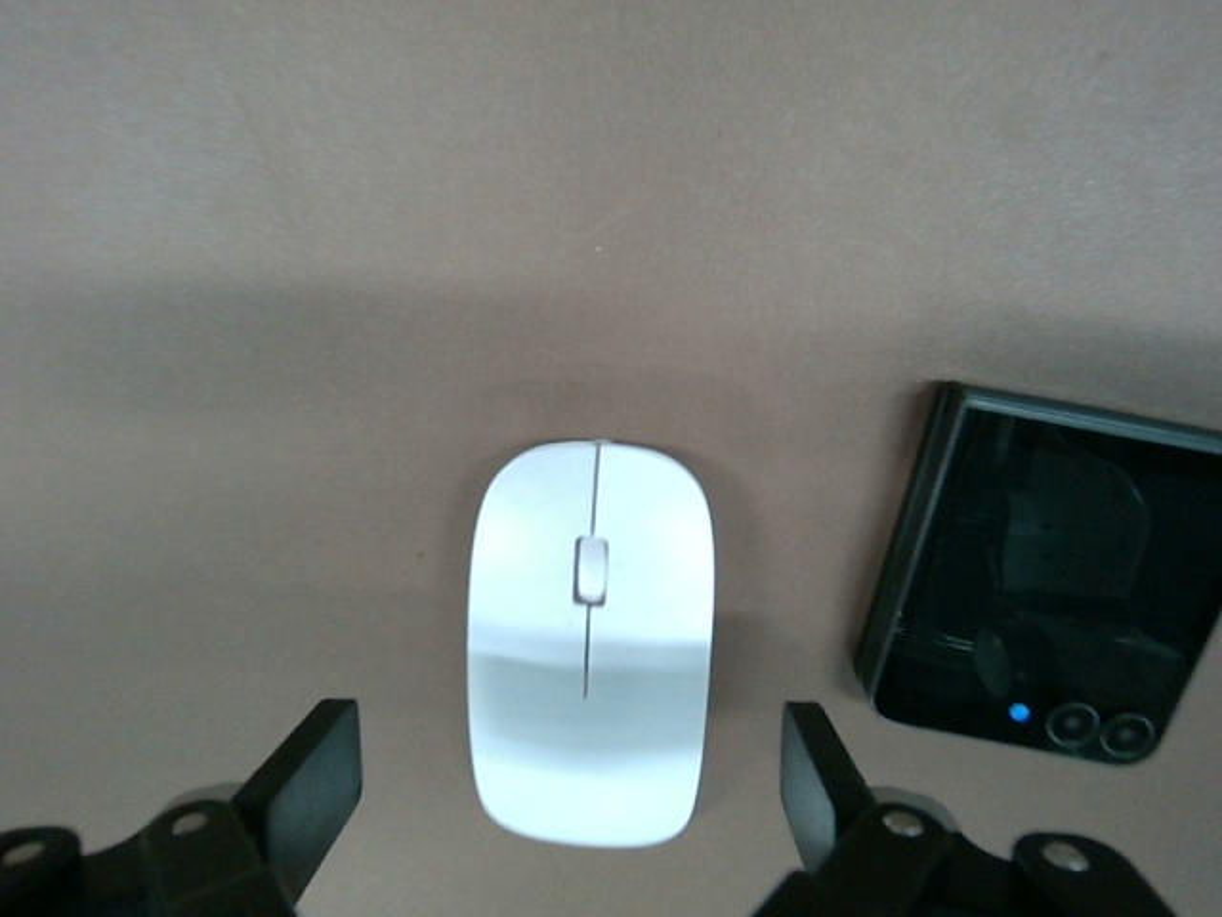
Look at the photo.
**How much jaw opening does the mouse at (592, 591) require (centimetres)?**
5.5 centimetres.

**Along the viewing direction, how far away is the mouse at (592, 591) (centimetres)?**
16.0 centimetres.

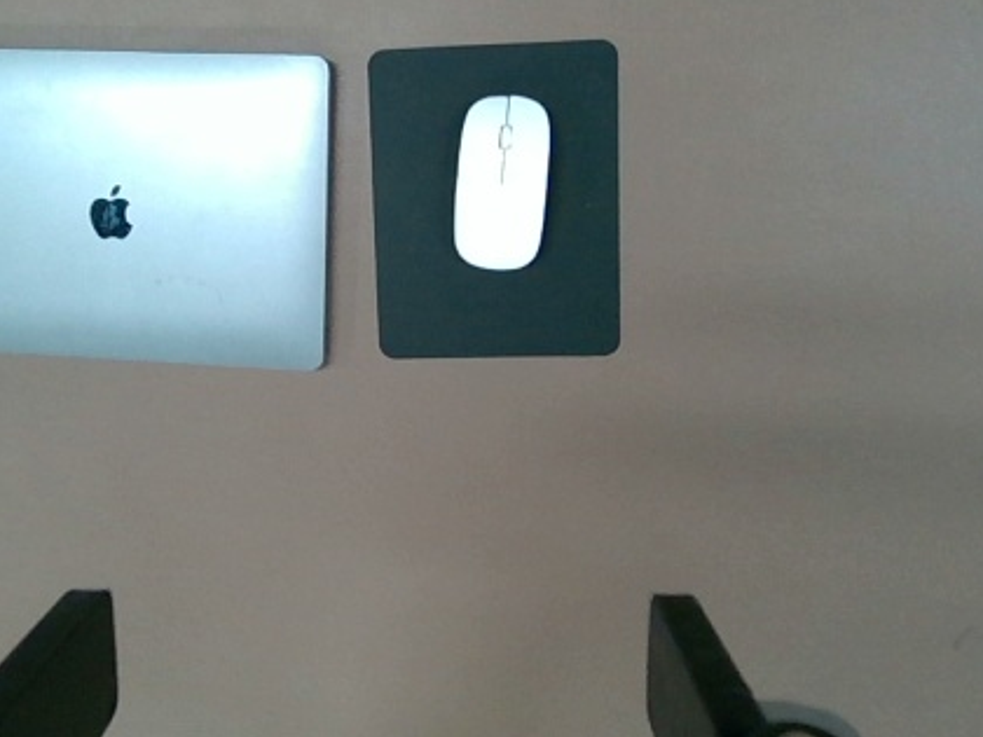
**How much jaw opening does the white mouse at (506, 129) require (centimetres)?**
5.9 centimetres.

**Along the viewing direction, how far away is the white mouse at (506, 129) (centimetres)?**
58.7 centimetres.

